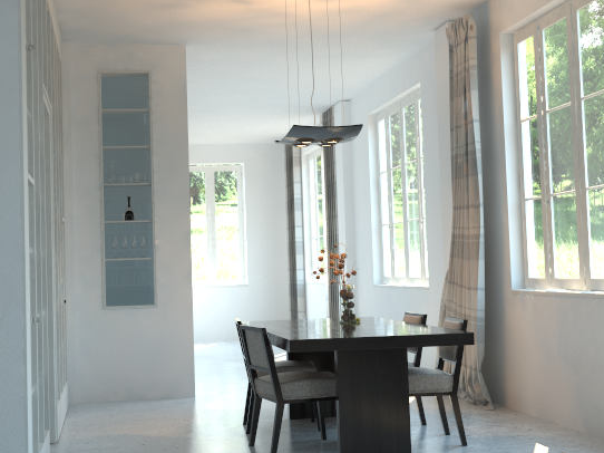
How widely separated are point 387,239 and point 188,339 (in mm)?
3278

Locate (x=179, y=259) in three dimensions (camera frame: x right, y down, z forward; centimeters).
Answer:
(-112, 30, 897)

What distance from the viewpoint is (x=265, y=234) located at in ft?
53.8

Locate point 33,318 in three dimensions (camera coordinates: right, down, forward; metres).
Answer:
(-1.33, 0.46, 4.85)

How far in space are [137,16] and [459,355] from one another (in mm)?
3836

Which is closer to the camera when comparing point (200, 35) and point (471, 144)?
point (471, 144)

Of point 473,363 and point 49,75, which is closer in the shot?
point 49,75

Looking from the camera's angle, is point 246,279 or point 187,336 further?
point 246,279

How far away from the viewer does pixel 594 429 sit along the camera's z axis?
650 centimetres

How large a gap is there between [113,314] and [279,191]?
7.88 metres

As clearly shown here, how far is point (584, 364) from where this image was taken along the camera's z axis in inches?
260

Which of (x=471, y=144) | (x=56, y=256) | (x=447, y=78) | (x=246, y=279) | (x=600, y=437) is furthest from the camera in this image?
(x=246, y=279)

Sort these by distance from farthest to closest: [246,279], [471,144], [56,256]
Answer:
[246,279]
[471,144]
[56,256]

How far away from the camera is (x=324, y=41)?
921 cm

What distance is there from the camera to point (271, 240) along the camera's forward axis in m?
16.4

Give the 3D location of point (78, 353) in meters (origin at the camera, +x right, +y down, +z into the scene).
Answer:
(-2.00, 1.13, 8.76)

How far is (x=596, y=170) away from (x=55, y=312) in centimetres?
374

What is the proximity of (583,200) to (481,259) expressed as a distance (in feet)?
4.06

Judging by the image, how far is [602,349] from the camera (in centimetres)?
637

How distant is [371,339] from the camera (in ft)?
18.7

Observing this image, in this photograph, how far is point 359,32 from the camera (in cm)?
892

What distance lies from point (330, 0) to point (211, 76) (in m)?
3.07

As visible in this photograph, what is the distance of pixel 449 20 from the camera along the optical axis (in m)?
8.62
